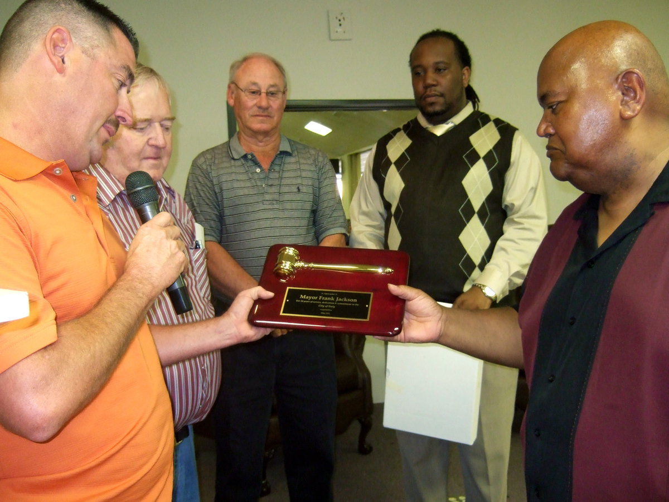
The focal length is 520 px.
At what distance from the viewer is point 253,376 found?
2049mm

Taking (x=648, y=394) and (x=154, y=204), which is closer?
(x=648, y=394)

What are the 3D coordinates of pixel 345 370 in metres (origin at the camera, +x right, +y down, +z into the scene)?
(0.07, 0.73, 3.18)

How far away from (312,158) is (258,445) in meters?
1.25

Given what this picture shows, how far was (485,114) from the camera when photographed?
2.30m

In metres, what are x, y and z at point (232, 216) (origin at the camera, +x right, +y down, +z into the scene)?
(-0.44, -0.15, 2.21)

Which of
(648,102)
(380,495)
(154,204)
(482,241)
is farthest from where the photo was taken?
(380,495)

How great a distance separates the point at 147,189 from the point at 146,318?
0.38 metres

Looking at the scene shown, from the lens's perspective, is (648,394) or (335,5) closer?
(648,394)

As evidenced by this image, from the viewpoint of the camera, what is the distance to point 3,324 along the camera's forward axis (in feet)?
2.43

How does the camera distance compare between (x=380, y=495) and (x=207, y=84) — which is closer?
(x=380, y=495)

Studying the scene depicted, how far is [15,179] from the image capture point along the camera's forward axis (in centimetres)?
89

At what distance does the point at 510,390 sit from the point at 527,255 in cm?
55

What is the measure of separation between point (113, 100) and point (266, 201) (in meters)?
1.14

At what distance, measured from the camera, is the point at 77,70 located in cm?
101

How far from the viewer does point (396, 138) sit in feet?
7.79

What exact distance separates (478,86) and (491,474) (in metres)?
2.77

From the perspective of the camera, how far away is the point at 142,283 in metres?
1.01

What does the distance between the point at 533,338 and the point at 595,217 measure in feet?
1.09

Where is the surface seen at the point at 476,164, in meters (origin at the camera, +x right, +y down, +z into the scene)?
(0.59, -0.36, 2.15)

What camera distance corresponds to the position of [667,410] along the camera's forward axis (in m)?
0.94

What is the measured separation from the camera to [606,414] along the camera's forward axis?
3.30 feet

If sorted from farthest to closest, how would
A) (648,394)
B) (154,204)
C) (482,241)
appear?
(482,241) > (154,204) > (648,394)
